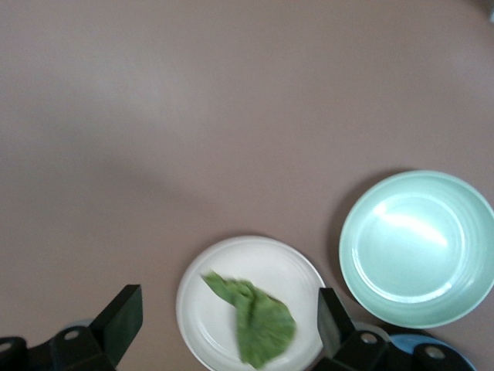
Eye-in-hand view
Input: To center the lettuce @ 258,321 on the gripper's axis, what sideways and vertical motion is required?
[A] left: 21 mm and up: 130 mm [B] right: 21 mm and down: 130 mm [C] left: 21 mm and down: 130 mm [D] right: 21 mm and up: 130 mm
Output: B
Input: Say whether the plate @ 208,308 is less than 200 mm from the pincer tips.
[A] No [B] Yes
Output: A
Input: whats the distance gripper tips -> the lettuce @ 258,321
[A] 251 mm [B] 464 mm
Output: A
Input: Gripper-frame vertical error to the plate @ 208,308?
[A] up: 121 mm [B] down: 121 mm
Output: B
